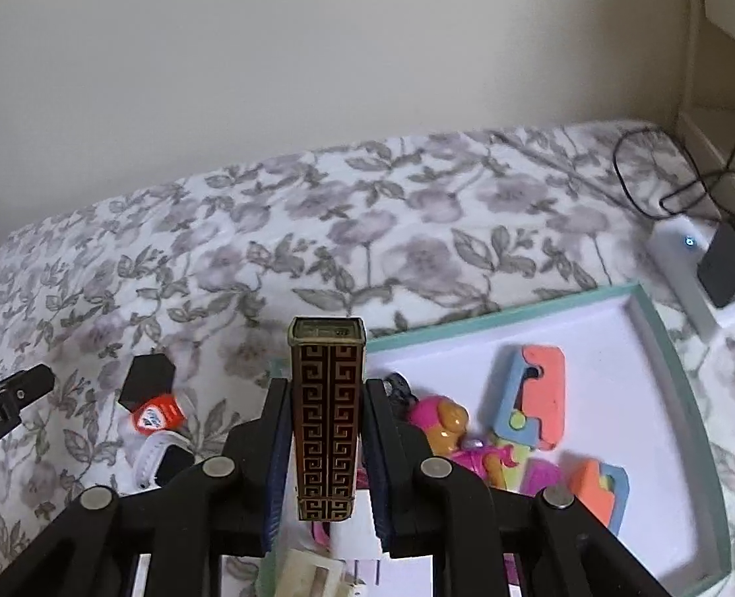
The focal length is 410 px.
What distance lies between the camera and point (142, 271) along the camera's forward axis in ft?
1.459

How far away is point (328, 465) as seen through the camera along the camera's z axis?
11.9 cm

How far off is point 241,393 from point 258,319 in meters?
0.073

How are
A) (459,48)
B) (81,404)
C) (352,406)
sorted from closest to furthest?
1. (352,406)
2. (81,404)
3. (459,48)

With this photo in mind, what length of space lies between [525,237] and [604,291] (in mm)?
97

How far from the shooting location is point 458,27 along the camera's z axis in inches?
15.57

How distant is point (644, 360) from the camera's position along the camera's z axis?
256mm

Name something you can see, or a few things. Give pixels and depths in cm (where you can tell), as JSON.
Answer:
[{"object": "white charger", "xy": [687, 267]}, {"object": "cream block", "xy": [315, 588], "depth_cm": 19.6}, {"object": "black adapter", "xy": [730, 260]}, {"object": "mint-rimmed tray", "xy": [631, 369], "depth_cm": 25.5}]

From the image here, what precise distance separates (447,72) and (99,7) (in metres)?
0.486

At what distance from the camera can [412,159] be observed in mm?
453

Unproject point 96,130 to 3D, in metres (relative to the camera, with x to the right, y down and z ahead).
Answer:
(-0.439, -0.277, 0.517)

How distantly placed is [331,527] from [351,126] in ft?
1.526

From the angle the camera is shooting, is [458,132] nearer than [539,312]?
No

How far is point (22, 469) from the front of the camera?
0.980 ft

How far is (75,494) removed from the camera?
10.92 inches

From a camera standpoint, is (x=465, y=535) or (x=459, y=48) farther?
(x=459, y=48)

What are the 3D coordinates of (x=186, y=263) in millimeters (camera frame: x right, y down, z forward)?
(-207, -39, 433)

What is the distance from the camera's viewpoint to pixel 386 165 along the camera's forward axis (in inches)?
17.91
